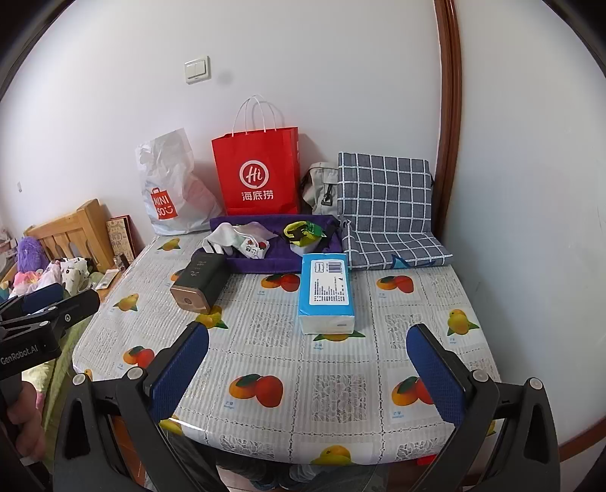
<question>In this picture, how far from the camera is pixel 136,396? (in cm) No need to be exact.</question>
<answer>I'd say 5 cm.</answer>
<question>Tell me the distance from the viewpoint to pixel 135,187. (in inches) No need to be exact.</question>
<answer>Depth: 29 in.</answer>
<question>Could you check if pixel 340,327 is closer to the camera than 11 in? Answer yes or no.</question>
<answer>no</answer>
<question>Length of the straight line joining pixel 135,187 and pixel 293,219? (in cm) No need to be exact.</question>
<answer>My estimate is 70 cm.</answer>
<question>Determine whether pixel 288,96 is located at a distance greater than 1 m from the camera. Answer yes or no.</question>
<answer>no</answer>
